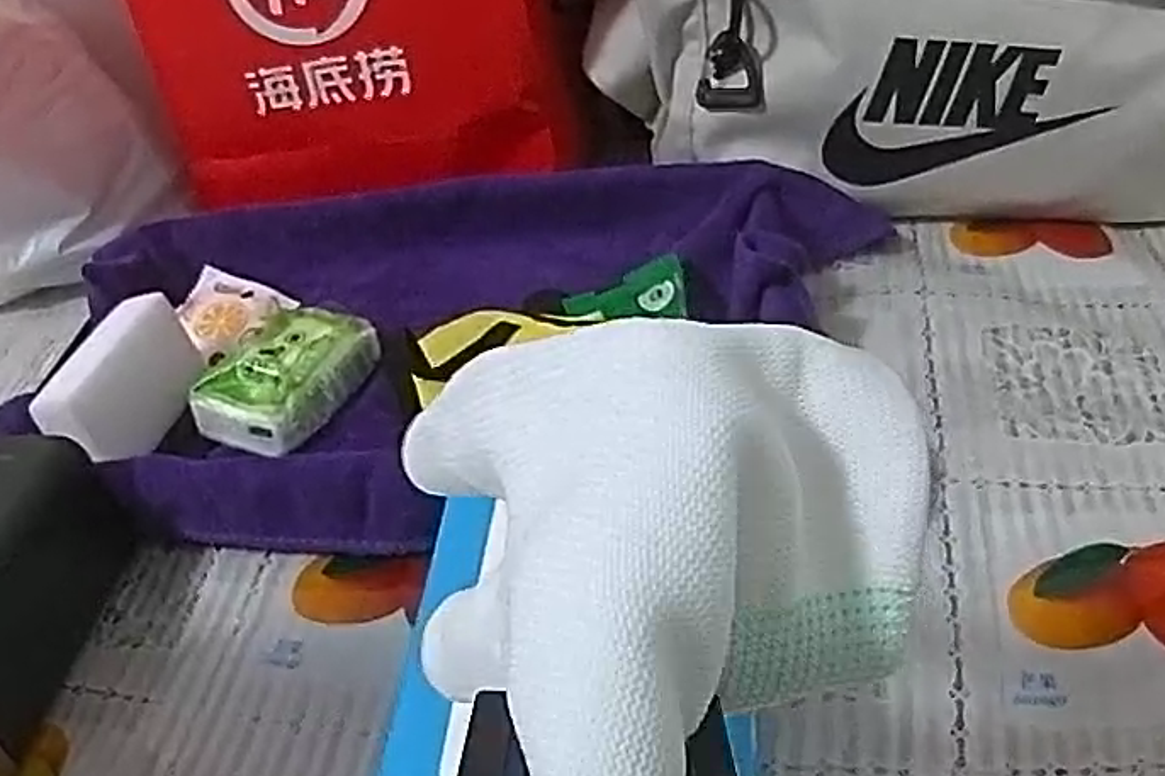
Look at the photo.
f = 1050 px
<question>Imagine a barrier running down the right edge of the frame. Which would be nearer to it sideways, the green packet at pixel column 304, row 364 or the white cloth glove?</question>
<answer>The white cloth glove</answer>
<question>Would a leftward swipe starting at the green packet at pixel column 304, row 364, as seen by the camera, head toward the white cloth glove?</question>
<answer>No</answer>
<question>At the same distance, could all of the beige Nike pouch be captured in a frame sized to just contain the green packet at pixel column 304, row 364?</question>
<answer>No</answer>
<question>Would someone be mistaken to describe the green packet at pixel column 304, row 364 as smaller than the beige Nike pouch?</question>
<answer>No</answer>
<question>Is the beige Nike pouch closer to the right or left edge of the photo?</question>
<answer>Right</answer>
